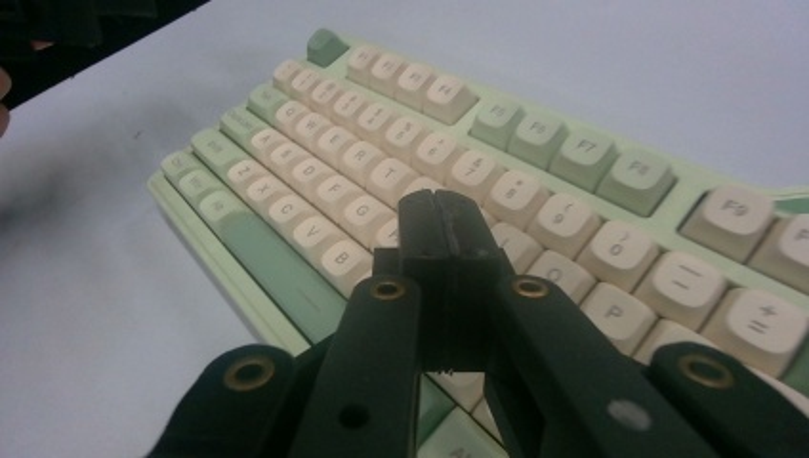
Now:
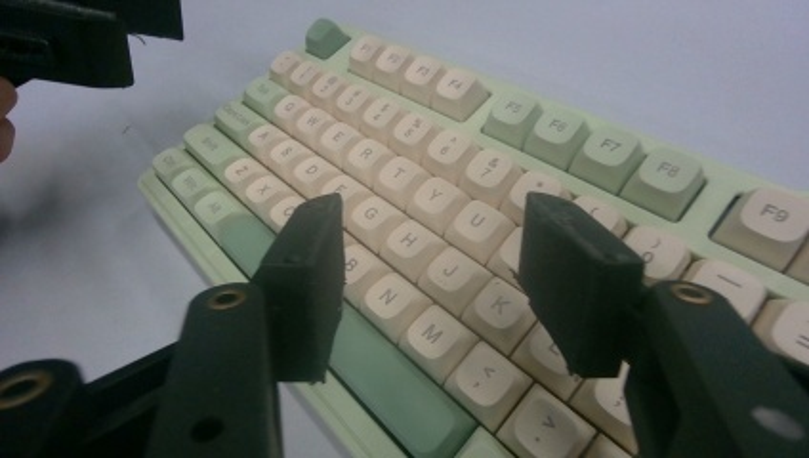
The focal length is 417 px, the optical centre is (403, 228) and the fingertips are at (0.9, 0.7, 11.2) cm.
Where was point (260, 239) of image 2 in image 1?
[260, 235]
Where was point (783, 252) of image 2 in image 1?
[744, 245]
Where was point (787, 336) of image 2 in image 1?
[740, 321]
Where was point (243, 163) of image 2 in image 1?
[245, 164]
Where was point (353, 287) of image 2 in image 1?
[343, 278]
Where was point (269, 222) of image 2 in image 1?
[268, 219]
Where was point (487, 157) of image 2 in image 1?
[472, 158]
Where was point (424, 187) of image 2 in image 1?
[412, 186]
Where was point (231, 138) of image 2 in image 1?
[235, 141]
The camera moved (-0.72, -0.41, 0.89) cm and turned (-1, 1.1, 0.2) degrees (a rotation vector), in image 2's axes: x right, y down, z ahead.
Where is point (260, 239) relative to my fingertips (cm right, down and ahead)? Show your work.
In image 1: (260, 235)
Lens distortion: small
Without the rotation = (260, 235) rotated by (1, -1.1, -0.2) degrees = (251, 228)
Disparity in y = 228 - 239 = -11 px
Pixels from centre = 228 - 228 = 0 px
Depth = (focal length * move down - pixels from centre * move ahead) / disparity = (417 * (-0.41) - 0 * 0.89) / (-11) = (-170.97 - 0) / (-11) = -170.97 / (-11) = 15.5 cm
Right of the camera = (x - centre x) * depth / focal length = (260 - 403) * 15.5 / 417 = -5.3 cm
Down from the camera = (y - centre y) * depth / focal length = (239 - 228) * 15.5 / 417 = 0.4 cm
Offset = (right, down, depth) - fingertips = (-5.3, 0.4, 15.5) - (0.9, 0.7, 11.2) = (-6.2, -0.3, 4.3) cm
Would closing now pinch that exact spot? no
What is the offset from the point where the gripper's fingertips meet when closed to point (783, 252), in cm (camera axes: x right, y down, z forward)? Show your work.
In image 1: (744, 245)
Lens distortion: small
Without the rotation = (744, 245) rotated by (1, -1.1, -0.2) degrees = (731, 236)
Disparity in x = 731 - 783 = -52 px
Pixels from centre = 731 - 403 = 328 px
Depth = (focal length * move right - pixels from centre * move ahead) / disparity = (417 * (-0.72) - 328 * 0.89) / (-52) = (-300.24 - 291.92) / (-52) = -592.16 / (-52) = 11.4 cm
Right of the camera = (x - centre x) * depth / focal length = (783 - 403) * 11.4 / 417 = 10.4 cm
Down from the camera = (y - centre y) * depth / focal length = (252 - 228) * 11.4 / 417 = 0.7 cm
Offset = (right, down, depth) - fingertips = (10.4, 0.7, 11.4) - (0.9, 0.7, 11.2) = (9.5, 0.0, 0.2) cm
Would closing now pinch that exact spot? no
